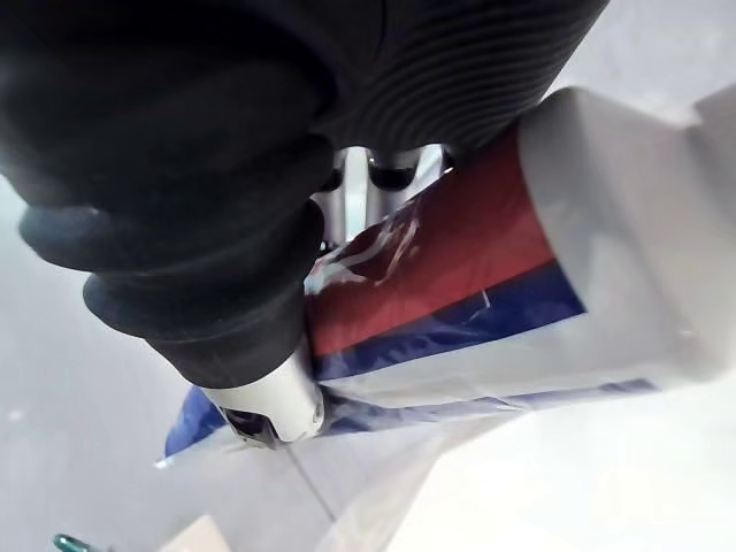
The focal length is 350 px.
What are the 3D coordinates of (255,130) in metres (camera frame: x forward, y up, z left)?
(0.049, 0.022, 0.015)

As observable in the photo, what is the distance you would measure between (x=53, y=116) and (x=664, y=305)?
0.09 m

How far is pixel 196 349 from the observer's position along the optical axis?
0.07 meters

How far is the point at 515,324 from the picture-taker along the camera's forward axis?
6.7cm

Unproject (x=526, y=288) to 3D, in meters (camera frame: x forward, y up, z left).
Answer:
(0.062, 0.000, -0.030)

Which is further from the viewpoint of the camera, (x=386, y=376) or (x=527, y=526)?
(x=527, y=526)

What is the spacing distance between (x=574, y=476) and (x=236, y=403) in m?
0.36

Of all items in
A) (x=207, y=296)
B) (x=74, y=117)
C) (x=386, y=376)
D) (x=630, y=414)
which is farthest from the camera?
(x=630, y=414)

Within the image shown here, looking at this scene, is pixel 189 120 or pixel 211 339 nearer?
pixel 189 120

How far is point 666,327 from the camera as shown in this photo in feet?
0.18

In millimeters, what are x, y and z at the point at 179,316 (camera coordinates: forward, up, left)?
(63, -5, 33)

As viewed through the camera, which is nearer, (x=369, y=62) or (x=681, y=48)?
(x=369, y=62)

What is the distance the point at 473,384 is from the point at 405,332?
0.02 meters

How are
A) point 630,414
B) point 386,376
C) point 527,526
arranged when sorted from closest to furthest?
1. point 386,376
2. point 630,414
3. point 527,526

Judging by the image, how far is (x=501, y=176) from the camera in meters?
0.06

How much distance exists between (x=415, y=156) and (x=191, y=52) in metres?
0.09

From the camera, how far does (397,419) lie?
0.10m

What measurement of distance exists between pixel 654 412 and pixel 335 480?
0.55 m

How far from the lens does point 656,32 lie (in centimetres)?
34.0

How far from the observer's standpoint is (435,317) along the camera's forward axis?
0.07 meters

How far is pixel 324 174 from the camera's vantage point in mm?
64

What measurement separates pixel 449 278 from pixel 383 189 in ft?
0.23

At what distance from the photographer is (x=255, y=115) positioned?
47mm
